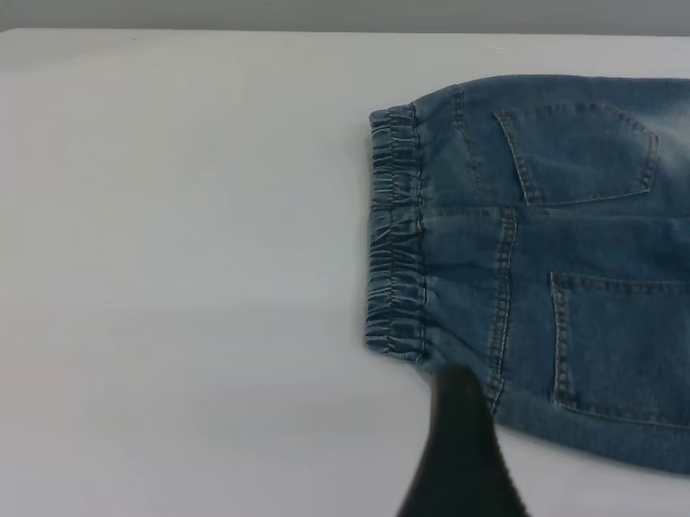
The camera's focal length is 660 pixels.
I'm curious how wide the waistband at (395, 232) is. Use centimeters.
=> Edge to edge, the waistband at (395, 232) spans 4.1 cm.
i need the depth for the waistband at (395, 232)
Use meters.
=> The depth of the waistband at (395, 232) is 0.523 m.
